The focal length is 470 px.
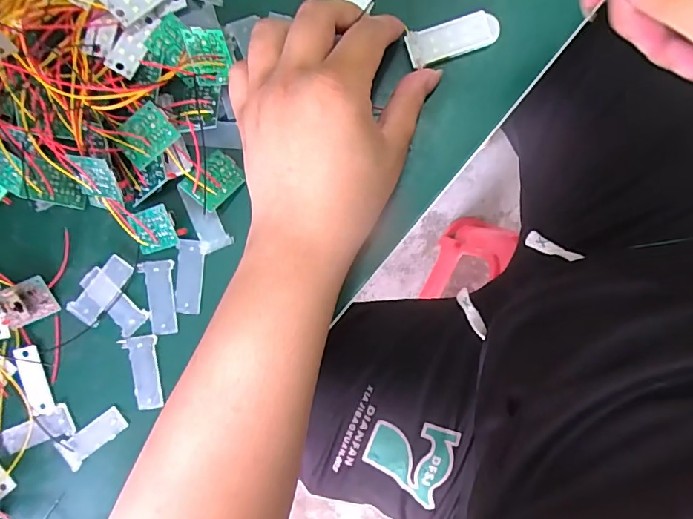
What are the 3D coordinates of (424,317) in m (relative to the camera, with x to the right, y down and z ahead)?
(0.081, 0.061, 0.488)

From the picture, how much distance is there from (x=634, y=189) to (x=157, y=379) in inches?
17.18

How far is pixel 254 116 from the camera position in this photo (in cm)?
25.5

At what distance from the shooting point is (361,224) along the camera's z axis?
9.92 inches

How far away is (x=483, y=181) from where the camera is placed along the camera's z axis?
3.241 ft

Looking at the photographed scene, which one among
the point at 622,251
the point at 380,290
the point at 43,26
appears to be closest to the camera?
the point at 43,26

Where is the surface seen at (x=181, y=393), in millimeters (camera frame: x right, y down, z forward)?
(-93, 75, 264)

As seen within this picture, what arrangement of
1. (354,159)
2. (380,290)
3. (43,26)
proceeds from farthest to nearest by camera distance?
(380,290), (43,26), (354,159)

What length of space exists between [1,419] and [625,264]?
1.525ft

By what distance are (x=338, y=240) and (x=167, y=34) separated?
165 mm

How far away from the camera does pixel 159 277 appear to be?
0.305 metres

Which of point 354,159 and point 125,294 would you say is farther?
point 125,294

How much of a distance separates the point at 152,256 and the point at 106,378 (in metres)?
0.087

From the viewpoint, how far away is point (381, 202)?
10.13 inches

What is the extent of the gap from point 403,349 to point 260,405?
0.248 meters

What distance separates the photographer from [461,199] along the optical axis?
1006 millimetres

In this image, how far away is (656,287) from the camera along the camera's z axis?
1.069 ft

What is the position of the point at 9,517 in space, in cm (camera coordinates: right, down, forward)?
(-21.7, 16.6, 30.2)

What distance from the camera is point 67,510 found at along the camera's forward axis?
1.043ft

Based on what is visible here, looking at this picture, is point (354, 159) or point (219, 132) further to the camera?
point (219, 132)

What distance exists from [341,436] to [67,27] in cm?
38.0

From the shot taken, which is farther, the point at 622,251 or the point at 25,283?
the point at 622,251

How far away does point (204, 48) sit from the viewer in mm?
280
